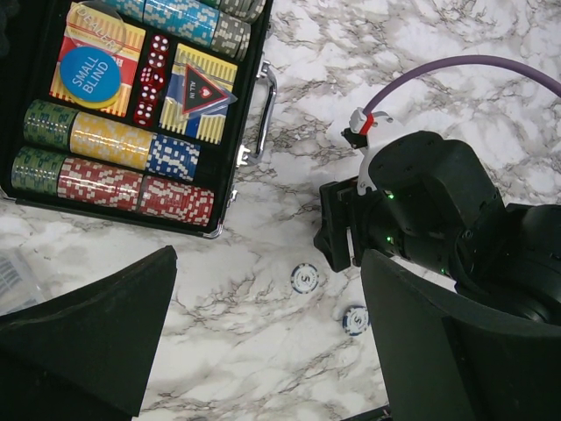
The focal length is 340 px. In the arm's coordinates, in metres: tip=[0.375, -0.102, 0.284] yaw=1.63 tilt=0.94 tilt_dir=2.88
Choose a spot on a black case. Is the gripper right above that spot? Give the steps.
Black case: pixel (36, 31)
Spot straight below the gripper: (189, 233)
Gap right in the picture ≈ -0.134 m
Gap up in the picture ≈ 0.181 m
Picture right, in the arm's axes = (cos(yaw), sin(yaw)) = (cos(1.63), sin(1.63)) = (-0.059, 0.998)
Picture up, in the arm's axes = (-sin(yaw), cos(yaw)) = (-0.998, -0.059)
Move = gap right * picture right + gap up * picture up = -0.134 * (-0.059, 0.998) + 0.181 * (-0.998, -0.059) = (-0.173, -0.144) m
Target = tip + move = (0.375, -0.102) + (-0.173, -0.144) = (0.202, -0.246) m
Distance to move = sqrt((-0.173)^2 + (-0.144)^2) = 0.225 m
Lined up (within 0.02 m)? 0.225 >= 0.02, so no
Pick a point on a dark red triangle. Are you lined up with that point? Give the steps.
Dark red triangle: pixel (203, 92)
Spot straight below the gripper: (189, 233)
Gap right in the picture ≈ 0.013 m
Gap up in the picture ≈ 0.147 m
Picture right, in the arm's axes = (cos(yaw), sin(yaw)) = (cos(1.63), sin(1.63)) = (-0.059, 0.998)
Picture up, in the arm's axes = (-sin(yaw), cos(yaw)) = (-0.998, -0.059)
Move = gap right * picture right + gap up * picture up = 0.013 * (-0.059, 0.998) + 0.147 * (-0.998, -0.059) = (-0.147, 0.004) m
Target = tip + move = (0.375, -0.102) + (-0.147, 0.004) = (0.228, -0.098) m
Distance to move = sqrt((-0.147)^2 + 0.004^2) = 0.147 m
Lined up (within 0.02 m)? 0.147 >= 0.02, so no
